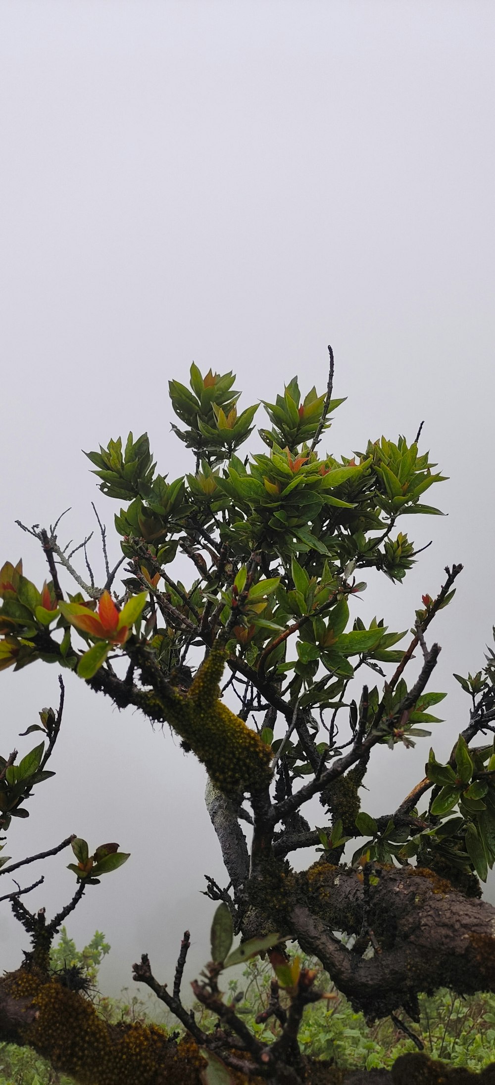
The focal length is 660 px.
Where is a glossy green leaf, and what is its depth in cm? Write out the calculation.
Location: (222, 933)
Opposite edges: (220, 963), (223, 903)
Size in pixels = √((223 − 220)² + (963 − 903)²) = 60 px
Real size ≈ 7.6 cm
Distance from the camera = focal length × real size / size in pixels = 660 × 7.6 / 60 = 83.6 cm
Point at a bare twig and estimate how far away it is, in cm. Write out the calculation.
Location: (357, 749)
Opposite edges: (272, 823), (437, 655)
Size in pixels = √((437 − 272)² + (823 − 655)²) = 235 px
Real size ≈ 39.0 cm
Distance from the camera = focal length × real size / size in pixels = 660 × 39.0 / 235 = 109.5 cm
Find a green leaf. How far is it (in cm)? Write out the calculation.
Location: (253, 948)
Opposite edges: (223, 963), (290, 934)
Size in pixels = √((290 − 223)² + (963 − 934)²) = 73 px
Real size ≈ 8.8 cm
Distance from the camera = focal length × real size / size in pixels = 660 × 8.8 / 73 = 79.6 cm
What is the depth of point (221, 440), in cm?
157.4
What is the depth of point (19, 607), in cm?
92.0
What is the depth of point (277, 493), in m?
1.250
